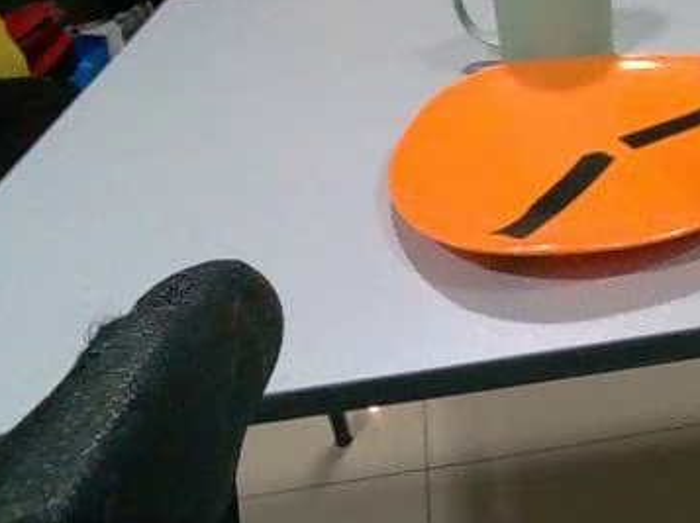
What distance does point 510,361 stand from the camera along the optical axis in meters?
0.317

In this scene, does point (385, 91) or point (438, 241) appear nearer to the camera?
point (438, 241)

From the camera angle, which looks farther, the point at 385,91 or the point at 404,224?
the point at 385,91

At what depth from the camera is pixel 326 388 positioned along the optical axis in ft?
1.089

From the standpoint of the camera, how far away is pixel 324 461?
1175 millimetres

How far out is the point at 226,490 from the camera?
8.6 centimetres

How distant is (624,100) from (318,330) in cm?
23.2

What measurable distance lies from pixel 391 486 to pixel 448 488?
8.0cm

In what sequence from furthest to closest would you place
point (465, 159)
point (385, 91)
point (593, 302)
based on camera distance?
1. point (385, 91)
2. point (465, 159)
3. point (593, 302)

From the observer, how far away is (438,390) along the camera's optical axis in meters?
0.328

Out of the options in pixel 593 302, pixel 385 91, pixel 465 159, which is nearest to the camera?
pixel 593 302

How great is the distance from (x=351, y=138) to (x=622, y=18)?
0.238m

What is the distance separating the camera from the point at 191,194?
19.79 inches

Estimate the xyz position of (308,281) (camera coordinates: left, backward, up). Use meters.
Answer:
(0.018, -0.394, -0.010)

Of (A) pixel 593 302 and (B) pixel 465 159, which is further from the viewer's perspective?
(B) pixel 465 159

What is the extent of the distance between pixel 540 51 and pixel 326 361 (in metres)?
0.261

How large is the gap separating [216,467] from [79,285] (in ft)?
1.278

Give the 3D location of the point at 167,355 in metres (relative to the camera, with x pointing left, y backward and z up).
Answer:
(0.016, -0.076, -0.009)

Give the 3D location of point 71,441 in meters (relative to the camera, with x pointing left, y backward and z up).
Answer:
(0.021, -0.066, -0.014)

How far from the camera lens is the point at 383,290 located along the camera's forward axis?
373mm

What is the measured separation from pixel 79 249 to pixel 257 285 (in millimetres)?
407

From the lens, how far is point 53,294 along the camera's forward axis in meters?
0.447

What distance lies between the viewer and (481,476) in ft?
3.546
